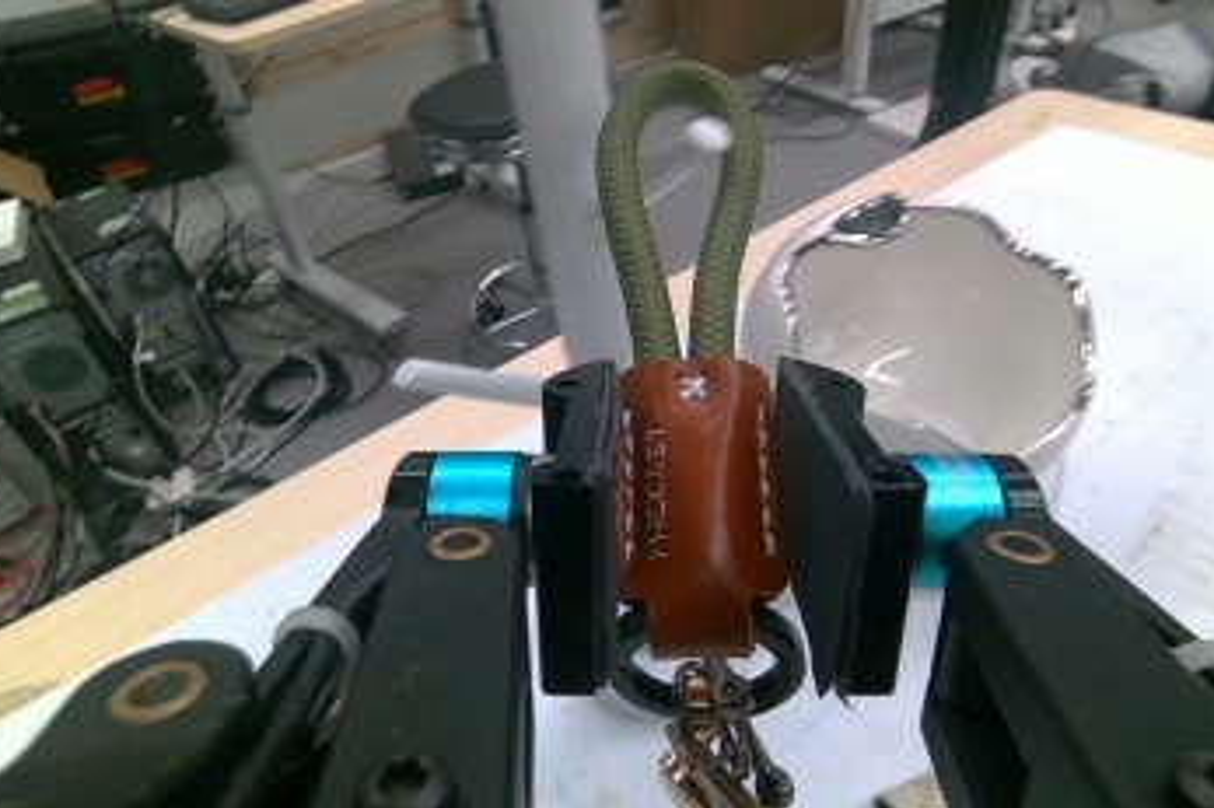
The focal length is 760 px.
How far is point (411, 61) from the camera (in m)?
1.67
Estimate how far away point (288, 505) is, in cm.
38.6
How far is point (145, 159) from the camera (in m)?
2.20
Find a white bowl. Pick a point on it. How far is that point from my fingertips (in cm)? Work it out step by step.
Where the fingertips would meet: at (694, 470), depth ≈ 11.4 cm
White bowl: at (904, 295), depth ≈ 34.3 cm
Forward = object depth − fingertip depth = 34.3 − 11.4 = 22.9 cm
Right of the fingertips ≈ 11.4 cm
Down from the fingertips ≈ -6.4 cm
Straight-line distance = √(forward² + right² + down²) = √(22.9² + 11.4² + (-6.4)²) = 26.4 cm
